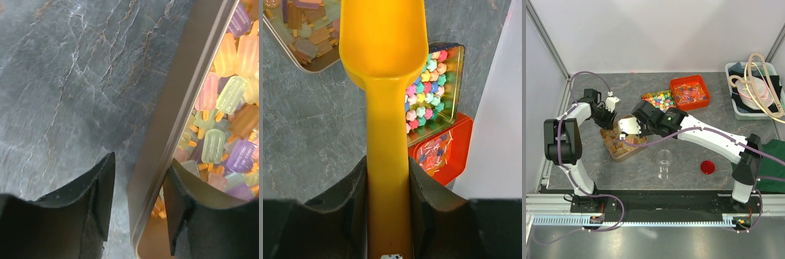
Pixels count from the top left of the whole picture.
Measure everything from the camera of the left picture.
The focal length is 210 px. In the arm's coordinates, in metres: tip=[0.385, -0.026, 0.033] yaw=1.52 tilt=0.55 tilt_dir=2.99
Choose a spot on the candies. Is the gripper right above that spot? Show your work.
Candies: pixel (245, 108)
Going straight down, the gripper lands at: (136, 144)
Error right in the image ≈ 0.084 m
Error up in the image ≈ 0.029 m
Image right, in the arm's axes = (cos(yaw), sin(yaw)) = (cos(1.52), sin(1.52)) = (0.051, 0.999)
Image up, in the arm's axes = (-sin(yaw), cos(yaw)) = (-0.999, 0.051)
Move = error right × image right + error up × image up = 0.084 × (0.051, 0.999) + 0.029 × (-0.999, 0.051) = (-0.025, 0.085) m
Goal = tip + move = (0.385, -0.026) + (-0.025, 0.085) = (0.360, 0.059) m
Length of the move = √((-0.025)² + 0.085²) = 0.089 m
Lined up (within 0.02 m)? 0.089 ≥ 0.02, so no
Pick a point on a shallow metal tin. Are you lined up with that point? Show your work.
Shallow metal tin: pixel (180, 108)
Going straight down, the gripper lands at: (136, 144)
Error right in the image ≈ 0.021 m
Error up in the image ≈ 0.041 m
Image right, in the arm's axes = (cos(yaw), sin(yaw)) = (cos(1.52), sin(1.52)) = (0.051, 0.999)
Image up, in the arm's axes = (-sin(yaw), cos(yaw)) = (-0.999, 0.051)
Move = error right × image right + error up × image up = 0.021 × (0.051, 0.999) + 0.041 × (-0.999, 0.051) = (-0.040, 0.023) m
Goal = tip + move = (0.385, -0.026) + (-0.040, 0.023) = (0.345, -0.003) m
Length of the move = √((-0.040)² + 0.023²) = 0.046 m
Lined up (within 0.02 m)? 0.046 ≥ 0.02, so no
